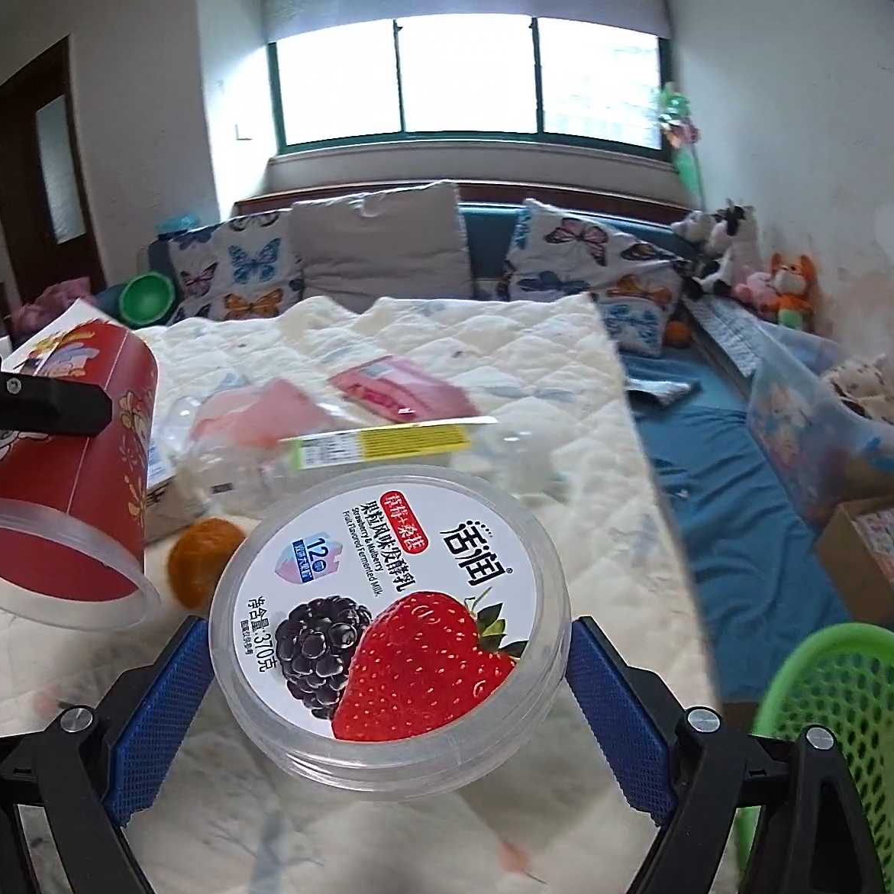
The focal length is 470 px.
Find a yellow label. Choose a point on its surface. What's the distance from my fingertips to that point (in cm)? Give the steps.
Where the fingertips would meet: pixel (393, 622), depth ~ 12.9 cm
Yellow label: pixel (386, 443), depth ~ 26.5 cm
Ahead = object depth - fingertip depth = 26.5 - 12.9 = 13.6 cm
Right of the fingertips ~ -0.3 cm
Down from the fingertips ~ -6.4 cm
Distance = sqrt(ahead**2 + right**2 + down**2) = sqrt(13.6**2 + (-0.3)**2 + (-6.4)**2) = 15.0 cm
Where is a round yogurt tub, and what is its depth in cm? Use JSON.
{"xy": [390, 604], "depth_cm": 10.8}
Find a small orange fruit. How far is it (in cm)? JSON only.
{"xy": [203, 562], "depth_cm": 24.0}
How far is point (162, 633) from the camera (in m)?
0.235
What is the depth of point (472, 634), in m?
0.099
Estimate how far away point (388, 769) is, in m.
0.083
